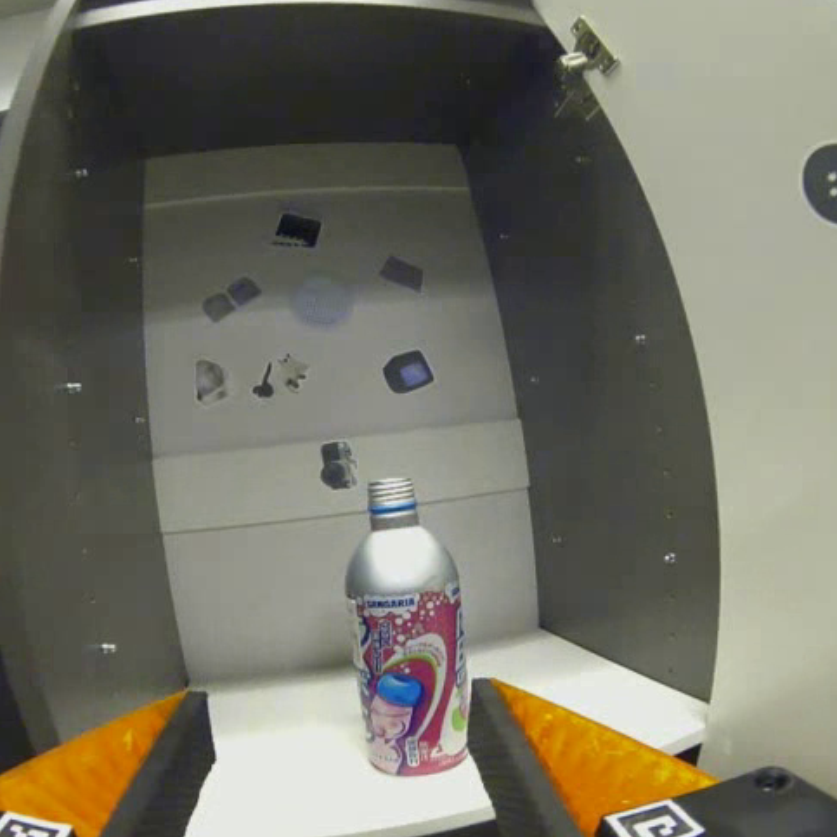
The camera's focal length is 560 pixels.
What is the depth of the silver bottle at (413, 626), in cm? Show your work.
Real span ≈ 5.8 cm
Edge pixels: (355, 634), (462, 620)
Span in the image = √((462 − 355)² + (634 − 620)²) = 108 px
Distance from the camera = focal length × real span ÷ span in the image = 560 × 5.8 ÷ 108 = 30.1 cm
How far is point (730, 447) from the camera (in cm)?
25.5
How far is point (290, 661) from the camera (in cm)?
50.3
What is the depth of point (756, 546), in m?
0.234
